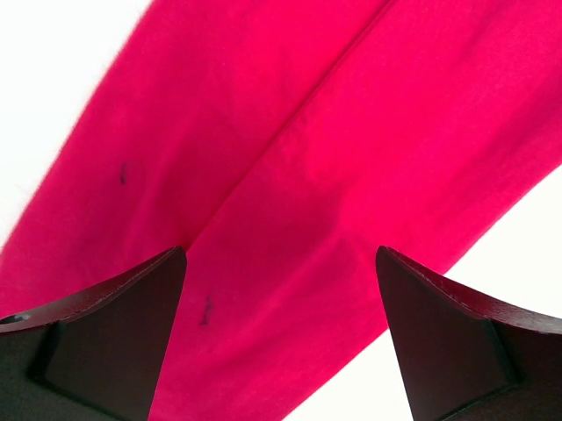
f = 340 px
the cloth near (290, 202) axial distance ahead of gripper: 2.9 cm.
